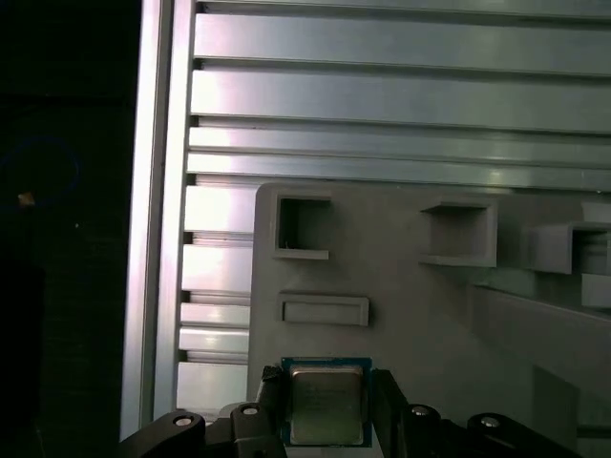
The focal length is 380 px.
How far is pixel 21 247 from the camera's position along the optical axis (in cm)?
110.5

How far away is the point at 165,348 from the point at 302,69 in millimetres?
214

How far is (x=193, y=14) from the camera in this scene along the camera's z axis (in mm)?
257

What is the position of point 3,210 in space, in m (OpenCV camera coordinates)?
(-0.896, -0.069, 1.106)

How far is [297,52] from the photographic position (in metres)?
0.258

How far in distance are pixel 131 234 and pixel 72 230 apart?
102.6 cm

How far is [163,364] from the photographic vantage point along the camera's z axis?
0.834 ft

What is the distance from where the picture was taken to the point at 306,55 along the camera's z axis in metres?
0.257

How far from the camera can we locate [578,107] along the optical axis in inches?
10.08

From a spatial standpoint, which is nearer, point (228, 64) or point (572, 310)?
point (572, 310)

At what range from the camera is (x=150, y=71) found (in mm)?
256

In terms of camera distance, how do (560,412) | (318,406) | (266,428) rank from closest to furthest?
(266,428)
(318,406)
(560,412)

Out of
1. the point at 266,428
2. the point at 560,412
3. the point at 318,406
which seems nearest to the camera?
the point at 266,428

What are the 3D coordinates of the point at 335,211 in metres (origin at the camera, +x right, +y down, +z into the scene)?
(0.020, -0.015, 0.249)

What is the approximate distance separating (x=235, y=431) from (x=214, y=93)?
0.222 metres

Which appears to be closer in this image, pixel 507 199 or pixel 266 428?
pixel 266 428

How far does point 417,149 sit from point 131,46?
45.29 inches

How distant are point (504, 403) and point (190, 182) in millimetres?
256

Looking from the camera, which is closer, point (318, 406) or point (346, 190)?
point (318, 406)

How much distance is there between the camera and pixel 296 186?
0.811 ft

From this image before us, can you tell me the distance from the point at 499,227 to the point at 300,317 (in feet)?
0.472

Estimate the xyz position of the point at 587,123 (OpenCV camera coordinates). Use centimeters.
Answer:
(19.3, -7.5, 25.6)

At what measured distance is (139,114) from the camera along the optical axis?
256 mm
